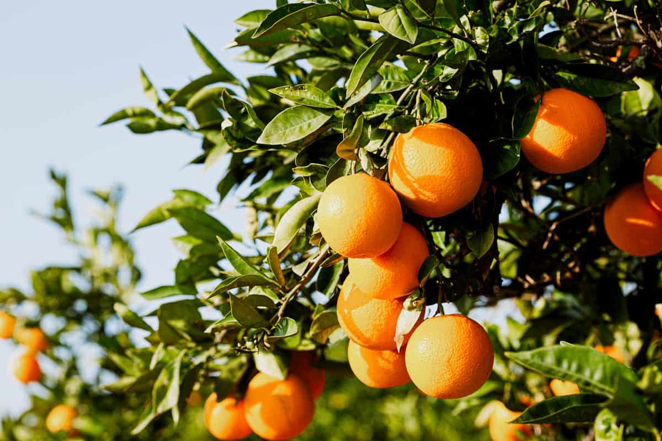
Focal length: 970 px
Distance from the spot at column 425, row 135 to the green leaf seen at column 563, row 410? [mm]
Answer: About 241 millimeters.
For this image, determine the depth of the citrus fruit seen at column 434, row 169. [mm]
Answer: 775 millimeters from the camera.
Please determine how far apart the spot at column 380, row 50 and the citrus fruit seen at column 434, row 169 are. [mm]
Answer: Looks like 108 millimeters.
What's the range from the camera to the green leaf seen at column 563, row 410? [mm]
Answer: About 704 millimeters.
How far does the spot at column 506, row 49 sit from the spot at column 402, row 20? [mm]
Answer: ~122 millimeters
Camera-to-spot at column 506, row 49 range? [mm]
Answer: 849 millimeters or so.
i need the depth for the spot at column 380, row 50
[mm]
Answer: Close to 791 millimeters.
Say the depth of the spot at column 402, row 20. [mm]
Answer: Roughly 774 millimeters from the viewpoint.
